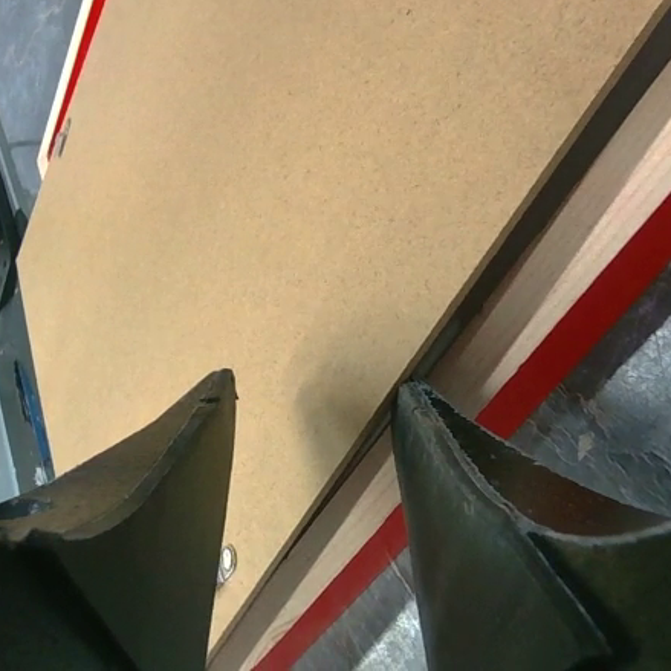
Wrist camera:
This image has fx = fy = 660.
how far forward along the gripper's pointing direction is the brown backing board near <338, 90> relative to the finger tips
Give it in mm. 72
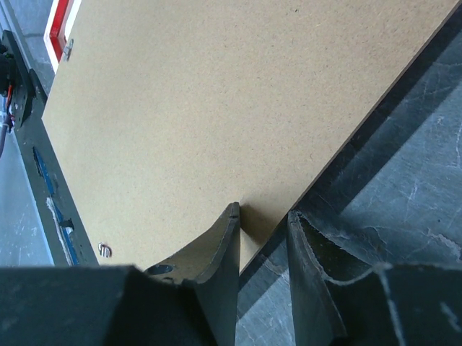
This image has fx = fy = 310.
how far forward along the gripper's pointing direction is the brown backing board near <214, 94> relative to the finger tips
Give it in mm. 63
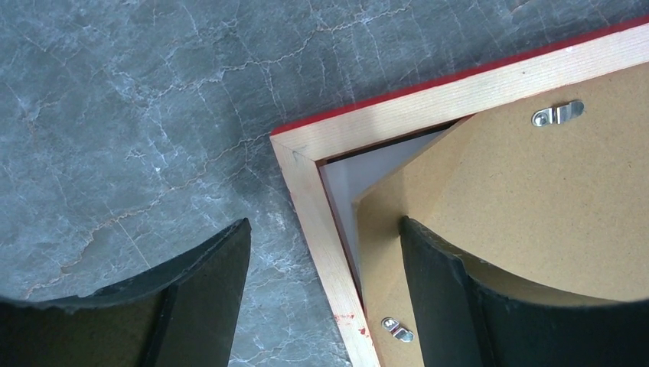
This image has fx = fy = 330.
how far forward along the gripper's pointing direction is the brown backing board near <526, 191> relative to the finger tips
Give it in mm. 20
